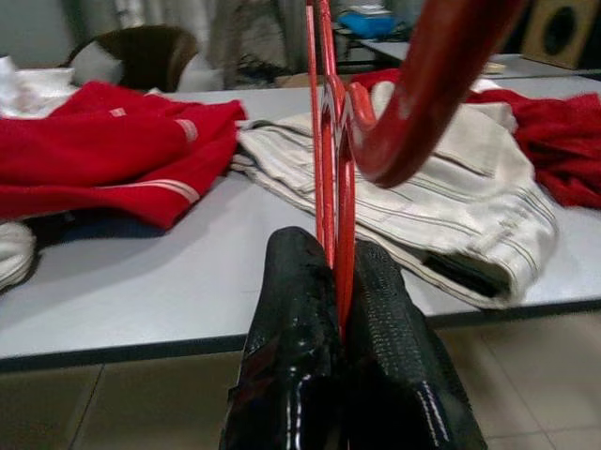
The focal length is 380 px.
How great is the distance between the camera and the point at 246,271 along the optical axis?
28.9cm

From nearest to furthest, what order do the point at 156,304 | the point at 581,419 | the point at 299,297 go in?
1. the point at 299,297
2. the point at 156,304
3. the point at 581,419

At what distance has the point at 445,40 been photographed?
5.2 cm

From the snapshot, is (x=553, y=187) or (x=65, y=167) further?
(x=553, y=187)

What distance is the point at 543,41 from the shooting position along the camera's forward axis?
100.7 cm

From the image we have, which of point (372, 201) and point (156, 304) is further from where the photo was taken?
point (372, 201)

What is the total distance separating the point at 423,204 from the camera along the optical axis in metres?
0.33

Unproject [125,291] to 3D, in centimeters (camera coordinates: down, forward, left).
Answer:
(4.9, 27.2, 12.4)

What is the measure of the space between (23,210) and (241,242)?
163 millimetres

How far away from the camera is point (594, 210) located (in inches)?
14.35

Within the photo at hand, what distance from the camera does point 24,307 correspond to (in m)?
0.26

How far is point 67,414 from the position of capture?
0.89 metres

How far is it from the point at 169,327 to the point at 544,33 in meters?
1.20

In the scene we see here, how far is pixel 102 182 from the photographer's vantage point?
0.31 metres

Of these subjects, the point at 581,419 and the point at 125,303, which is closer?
the point at 125,303

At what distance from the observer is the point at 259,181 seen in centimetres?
41.4

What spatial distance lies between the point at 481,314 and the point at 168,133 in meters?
0.30

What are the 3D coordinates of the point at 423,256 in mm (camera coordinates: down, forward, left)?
(26, 288, -95)

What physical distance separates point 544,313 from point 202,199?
1.014 feet

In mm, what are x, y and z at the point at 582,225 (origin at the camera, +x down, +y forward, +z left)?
(3, 344, -260)

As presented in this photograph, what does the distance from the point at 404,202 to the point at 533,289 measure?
0.402 ft

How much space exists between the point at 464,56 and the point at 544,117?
479mm

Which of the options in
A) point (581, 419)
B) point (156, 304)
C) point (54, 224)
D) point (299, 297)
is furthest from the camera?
point (581, 419)
